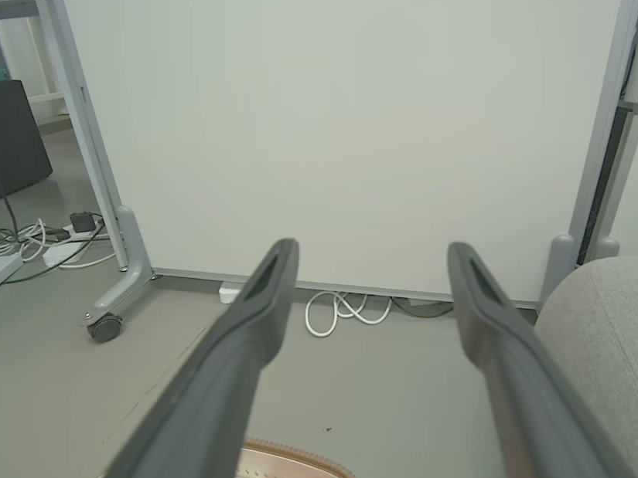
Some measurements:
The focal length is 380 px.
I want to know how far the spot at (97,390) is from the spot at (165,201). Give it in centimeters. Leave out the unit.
39.7
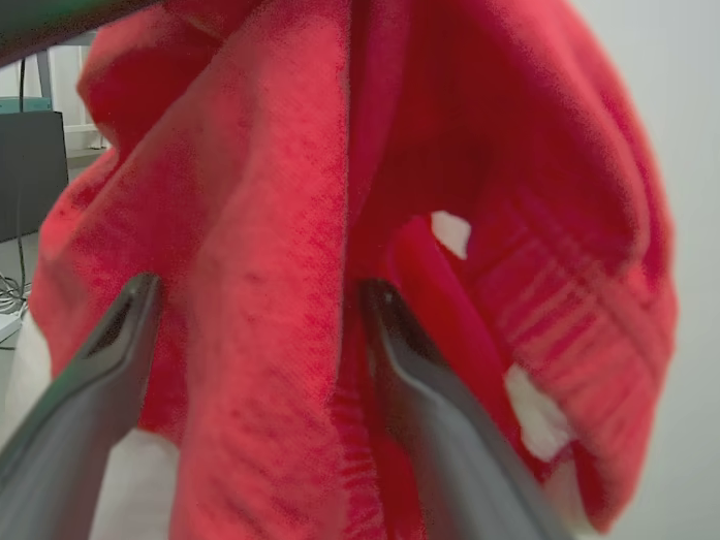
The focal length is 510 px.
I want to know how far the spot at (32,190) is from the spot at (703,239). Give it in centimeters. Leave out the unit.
207.3
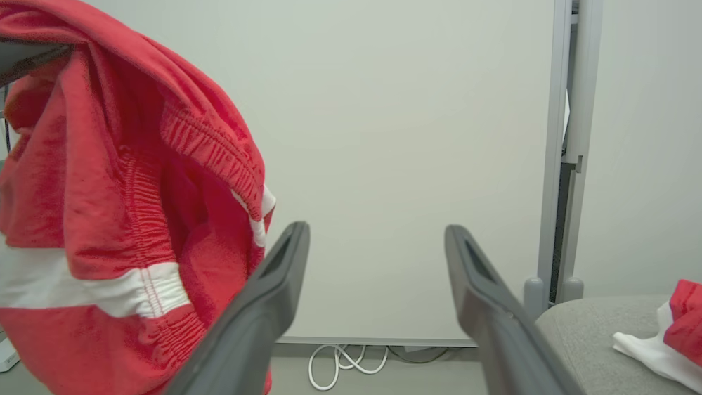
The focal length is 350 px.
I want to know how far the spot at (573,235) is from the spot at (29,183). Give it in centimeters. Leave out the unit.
77.8
